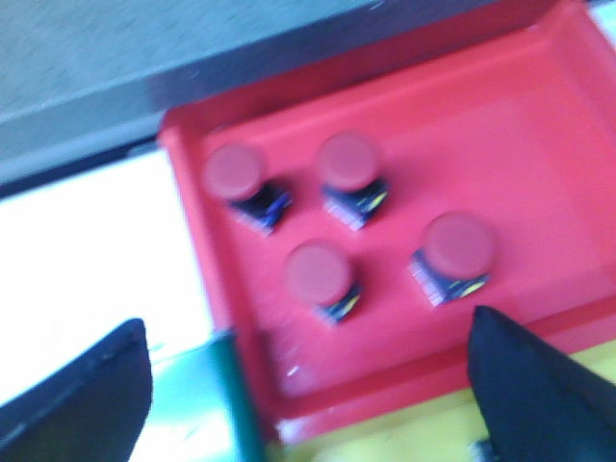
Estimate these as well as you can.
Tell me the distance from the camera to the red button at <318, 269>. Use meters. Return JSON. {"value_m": 0.256}
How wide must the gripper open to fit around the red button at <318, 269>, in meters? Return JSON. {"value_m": 0.036}
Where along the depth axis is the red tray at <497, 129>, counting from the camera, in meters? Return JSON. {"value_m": 0.351}
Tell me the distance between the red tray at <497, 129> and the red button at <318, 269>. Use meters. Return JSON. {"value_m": 0.189}
